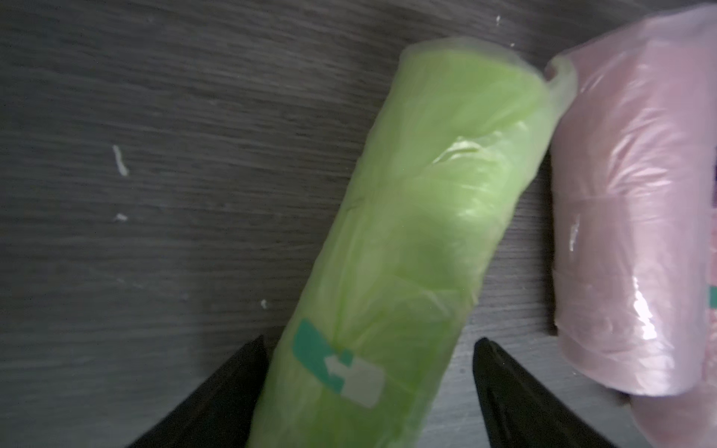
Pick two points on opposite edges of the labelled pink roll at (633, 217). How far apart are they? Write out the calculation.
Actual size ≈ 13.6 cm
Opposite edges: (633, 24), (633, 394)
Size in the image = 394 - 24 = 370 px
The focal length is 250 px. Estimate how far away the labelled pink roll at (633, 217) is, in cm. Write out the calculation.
Depth = focal length × actual size / size in the image = 250 × 13.6 / 370 = 9.2 cm
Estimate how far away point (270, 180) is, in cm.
9.4
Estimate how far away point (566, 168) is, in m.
0.108
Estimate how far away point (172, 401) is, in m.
0.092
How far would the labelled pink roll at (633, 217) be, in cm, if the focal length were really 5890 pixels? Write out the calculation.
Depth = focal length × actual size / size in the image = 5890 × 13.6 / 370 = 216.5 cm
